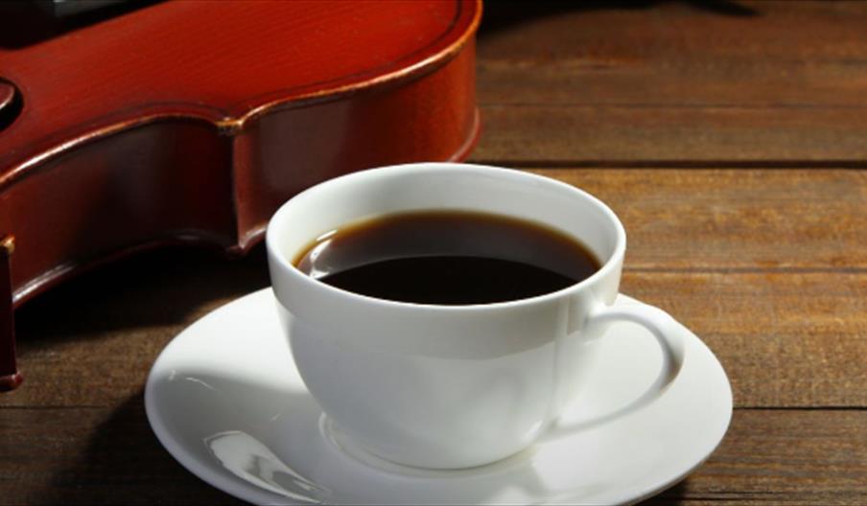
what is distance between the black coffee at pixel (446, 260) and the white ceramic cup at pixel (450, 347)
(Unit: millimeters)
61 mm
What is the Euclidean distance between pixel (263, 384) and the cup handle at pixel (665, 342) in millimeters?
113 mm
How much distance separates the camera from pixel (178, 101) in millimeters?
640 mm
